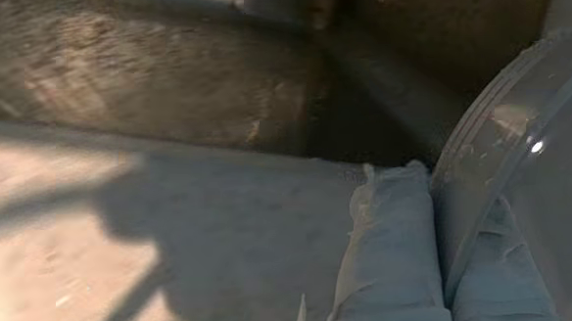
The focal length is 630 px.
(1) I want the one farther from the camera, point (321, 32) or point (228, 172).
Solution: point (321, 32)
(2) How far are point (318, 270) and point (187, 309) from each other, in cm? Number only.
Solution: 3.8
(3) Could you estimate how far point (321, 228) is from the camera, in cm? Number only.
Solution: 17.5
(4) Next, the distance between point (8, 319) and point (228, 172). In cm, please. Number only.
Solution: 6.8
(5) Guess how far point (318, 270) is from the lens. In cm, please. Number only.
Solution: 17.7
(6) If I'm looking through this camera, how far away is point (8, 319), in cm? Number only.
Solution: 17.0
(7) Quick one: depth of point (187, 309), in cm? Number only.
Solution: 17.5
(8) Kindly provide the distance between point (321, 32) and point (321, 228). In cm, please. Number only.
Solution: 21.9
